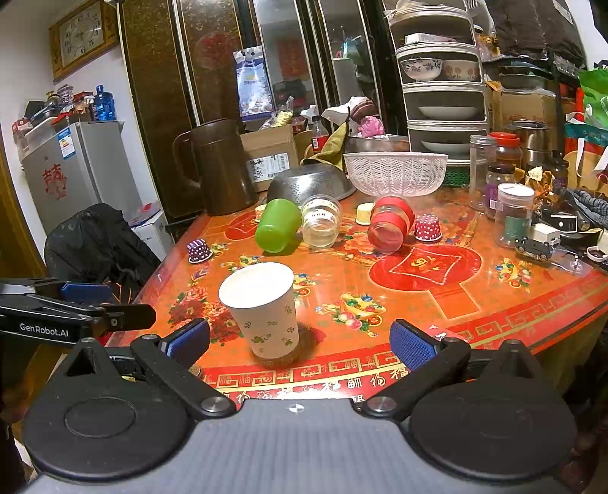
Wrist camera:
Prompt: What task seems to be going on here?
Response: A gripper seems to be about to pick up or move a cup on the table.

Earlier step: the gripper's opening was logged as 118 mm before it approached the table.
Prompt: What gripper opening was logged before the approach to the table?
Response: 118 mm

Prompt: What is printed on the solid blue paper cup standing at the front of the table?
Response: The cup is white, not blue, with a small floral print.

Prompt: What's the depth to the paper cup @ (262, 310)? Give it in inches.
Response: 8.8

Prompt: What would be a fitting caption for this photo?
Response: A robot gripper faces a cluttered dining table with a bright patterned red-orange covering.

